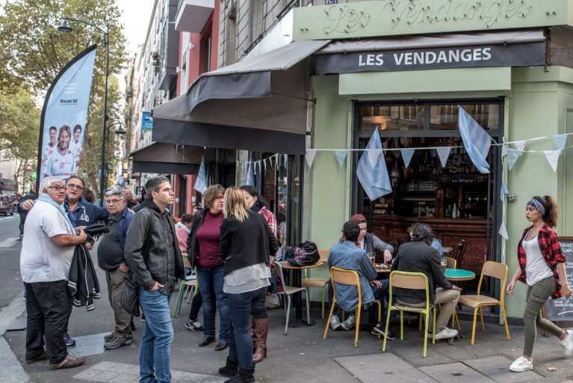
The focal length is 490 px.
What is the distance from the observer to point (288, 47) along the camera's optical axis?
7.66 m

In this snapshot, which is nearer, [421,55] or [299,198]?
[421,55]

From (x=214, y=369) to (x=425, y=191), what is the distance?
7012 mm

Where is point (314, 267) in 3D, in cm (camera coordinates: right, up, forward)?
(39, -107, 693)

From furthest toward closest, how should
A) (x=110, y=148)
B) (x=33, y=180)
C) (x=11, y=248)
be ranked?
1. (x=33, y=180)
2. (x=110, y=148)
3. (x=11, y=248)

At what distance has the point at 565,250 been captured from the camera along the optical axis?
245 inches

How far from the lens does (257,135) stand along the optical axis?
7887 mm

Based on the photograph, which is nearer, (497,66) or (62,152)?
(497,66)

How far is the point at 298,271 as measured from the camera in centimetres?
723

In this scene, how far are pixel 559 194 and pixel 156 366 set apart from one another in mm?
5647

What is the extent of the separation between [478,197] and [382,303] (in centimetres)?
469

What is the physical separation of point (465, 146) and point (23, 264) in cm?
556

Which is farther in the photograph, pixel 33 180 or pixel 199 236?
pixel 33 180

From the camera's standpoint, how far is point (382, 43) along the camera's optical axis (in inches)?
281

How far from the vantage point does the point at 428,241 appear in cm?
573

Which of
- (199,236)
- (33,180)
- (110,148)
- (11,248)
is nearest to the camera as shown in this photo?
(199,236)

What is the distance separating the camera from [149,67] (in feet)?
136

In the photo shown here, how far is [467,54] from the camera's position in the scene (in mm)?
6648

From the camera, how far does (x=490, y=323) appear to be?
22.5ft

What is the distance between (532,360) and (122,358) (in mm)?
4357

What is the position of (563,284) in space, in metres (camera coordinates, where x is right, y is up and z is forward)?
(2.81, -0.94, 4.96)

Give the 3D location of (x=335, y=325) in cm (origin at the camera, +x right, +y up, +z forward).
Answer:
(65, -176, 647)

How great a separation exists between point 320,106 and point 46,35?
78.9 ft
